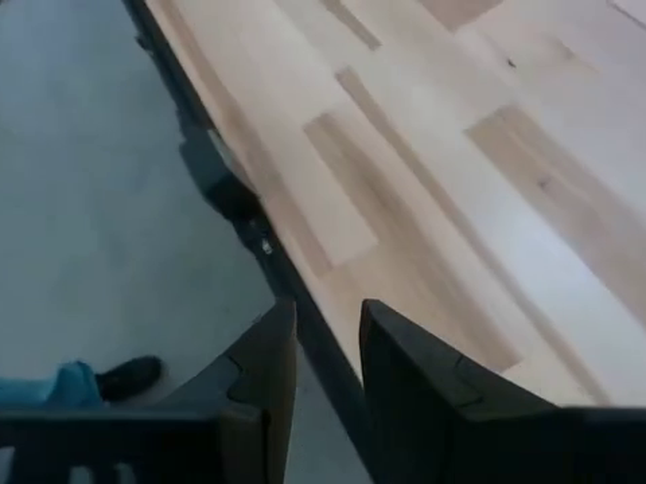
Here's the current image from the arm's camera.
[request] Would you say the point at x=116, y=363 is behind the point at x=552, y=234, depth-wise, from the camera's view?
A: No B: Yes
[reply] B
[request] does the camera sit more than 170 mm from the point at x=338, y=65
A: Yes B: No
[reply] A
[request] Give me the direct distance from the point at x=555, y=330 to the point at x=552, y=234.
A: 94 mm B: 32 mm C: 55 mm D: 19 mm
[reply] C
